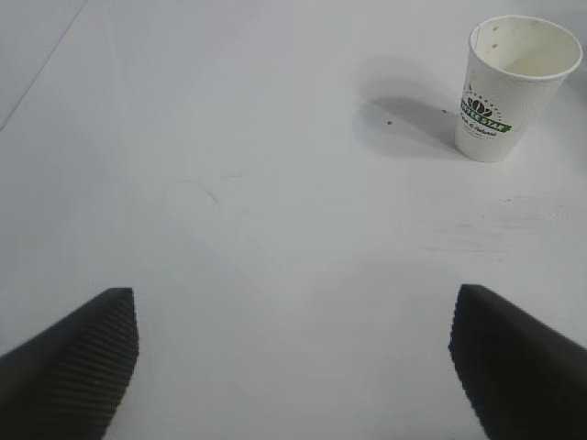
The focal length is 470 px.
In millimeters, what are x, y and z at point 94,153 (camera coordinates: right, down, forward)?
(-209, -54, 483)

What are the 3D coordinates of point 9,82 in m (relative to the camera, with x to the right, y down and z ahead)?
(-0.331, -0.142, 0.544)

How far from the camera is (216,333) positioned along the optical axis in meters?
0.370

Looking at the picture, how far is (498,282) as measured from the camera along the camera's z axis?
0.389 m

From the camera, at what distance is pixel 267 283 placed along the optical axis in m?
0.394

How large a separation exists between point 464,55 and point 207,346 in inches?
17.04

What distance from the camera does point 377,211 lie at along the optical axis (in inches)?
17.04

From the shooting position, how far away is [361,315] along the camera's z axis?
37.5 centimetres

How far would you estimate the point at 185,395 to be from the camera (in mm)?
344

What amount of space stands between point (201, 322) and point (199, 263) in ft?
0.175

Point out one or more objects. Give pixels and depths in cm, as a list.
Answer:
- cup (514, 87): 37.6 cm

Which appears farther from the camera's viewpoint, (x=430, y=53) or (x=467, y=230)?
(x=430, y=53)

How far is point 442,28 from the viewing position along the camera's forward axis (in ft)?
1.920

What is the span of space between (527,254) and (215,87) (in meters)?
0.362

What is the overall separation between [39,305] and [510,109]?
42.0 cm

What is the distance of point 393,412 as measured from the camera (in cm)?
33.3

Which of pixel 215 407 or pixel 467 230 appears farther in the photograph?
pixel 467 230

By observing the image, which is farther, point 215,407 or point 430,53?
point 430,53
